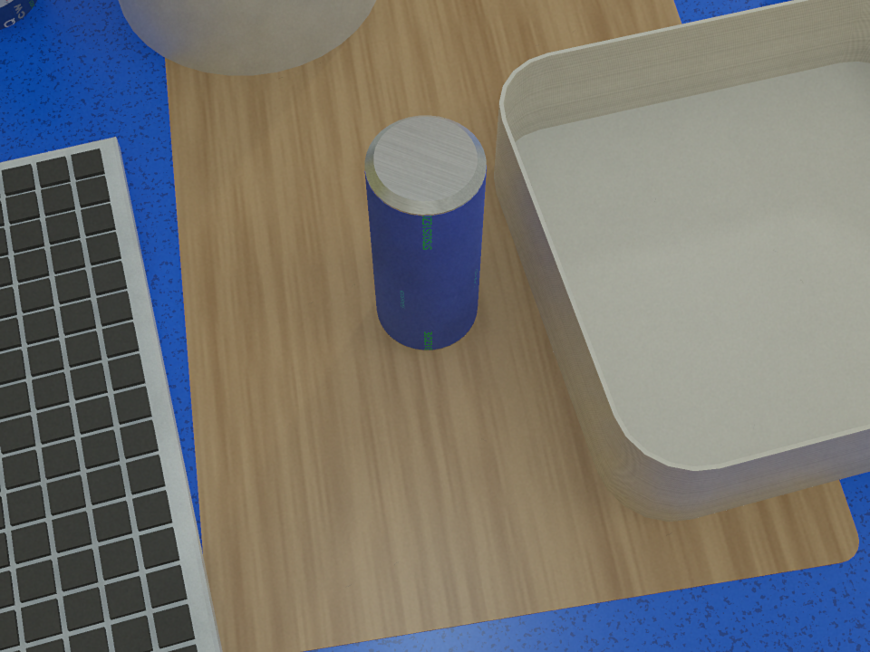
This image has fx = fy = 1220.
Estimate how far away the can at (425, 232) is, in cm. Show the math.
Physical size: about 5.1 cm
Endpoints: (370, 232), (481, 232)
Size in the image = 481 - 370 = 111 px
Distance = focal length * physical size / size in the image = 1220 * 5.1 / 111 = 56.1 cm
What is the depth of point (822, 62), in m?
0.715
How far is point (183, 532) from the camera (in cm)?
57.1
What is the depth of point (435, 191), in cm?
51.7
